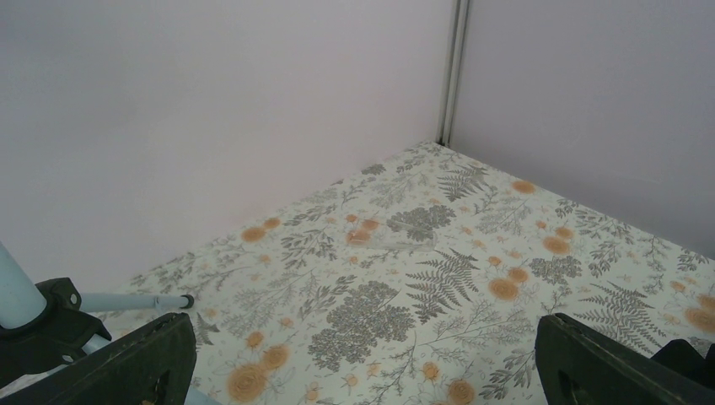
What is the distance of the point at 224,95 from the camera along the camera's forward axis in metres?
0.521

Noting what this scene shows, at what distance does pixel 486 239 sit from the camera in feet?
2.004

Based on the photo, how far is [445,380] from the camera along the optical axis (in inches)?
16.38

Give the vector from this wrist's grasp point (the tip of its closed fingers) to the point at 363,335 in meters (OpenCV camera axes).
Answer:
(0.004, 0.137, 0.371)

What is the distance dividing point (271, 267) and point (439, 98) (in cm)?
56.9

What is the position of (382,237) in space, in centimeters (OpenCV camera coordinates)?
(4.0, 6.1, 61.9)

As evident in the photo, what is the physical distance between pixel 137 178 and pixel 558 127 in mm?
741

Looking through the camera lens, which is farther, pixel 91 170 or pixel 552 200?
pixel 552 200

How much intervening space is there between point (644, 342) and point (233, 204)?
2.021 ft

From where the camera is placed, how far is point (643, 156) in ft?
2.067

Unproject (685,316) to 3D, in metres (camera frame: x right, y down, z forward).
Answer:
(0.433, 0.153, 0.480)

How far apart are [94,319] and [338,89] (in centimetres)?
54.2

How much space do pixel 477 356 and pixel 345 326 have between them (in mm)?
168

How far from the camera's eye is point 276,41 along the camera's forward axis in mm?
537

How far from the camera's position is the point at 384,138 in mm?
805

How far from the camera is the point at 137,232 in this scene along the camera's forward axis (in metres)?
0.524

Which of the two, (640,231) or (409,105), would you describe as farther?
(409,105)

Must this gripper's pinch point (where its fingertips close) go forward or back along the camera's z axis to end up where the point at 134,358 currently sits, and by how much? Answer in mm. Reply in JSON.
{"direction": "back", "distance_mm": 23}

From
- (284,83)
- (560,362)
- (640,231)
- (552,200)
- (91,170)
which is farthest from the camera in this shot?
(552,200)

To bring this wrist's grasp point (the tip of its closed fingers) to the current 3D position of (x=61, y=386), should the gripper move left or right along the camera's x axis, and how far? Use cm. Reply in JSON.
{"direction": "left", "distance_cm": 5.0}

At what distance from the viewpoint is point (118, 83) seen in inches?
16.84

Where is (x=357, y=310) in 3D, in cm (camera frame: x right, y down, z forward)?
(-0.1, 14.8, 49.9)

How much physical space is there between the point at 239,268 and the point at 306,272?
10.5 cm

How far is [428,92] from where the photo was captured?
835 millimetres

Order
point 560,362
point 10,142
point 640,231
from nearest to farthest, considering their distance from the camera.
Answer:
1. point 560,362
2. point 10,142
3. point 640,231

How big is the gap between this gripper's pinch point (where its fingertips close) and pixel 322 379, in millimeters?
370

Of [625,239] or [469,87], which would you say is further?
[469,87]
